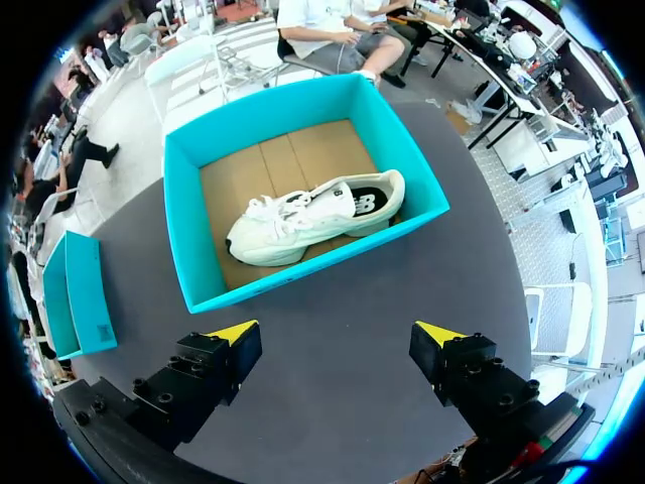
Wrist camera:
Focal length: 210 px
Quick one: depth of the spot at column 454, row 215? ~424 mm.
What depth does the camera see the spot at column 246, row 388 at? ~316 mm.
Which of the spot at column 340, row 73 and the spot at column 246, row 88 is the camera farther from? The spot at column 246, row 88.
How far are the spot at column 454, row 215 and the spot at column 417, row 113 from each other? ~307 mm.
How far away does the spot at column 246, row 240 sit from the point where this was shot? ~297 mm.
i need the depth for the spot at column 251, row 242 ~297 mm.
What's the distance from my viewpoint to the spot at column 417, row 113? ~473 mm.
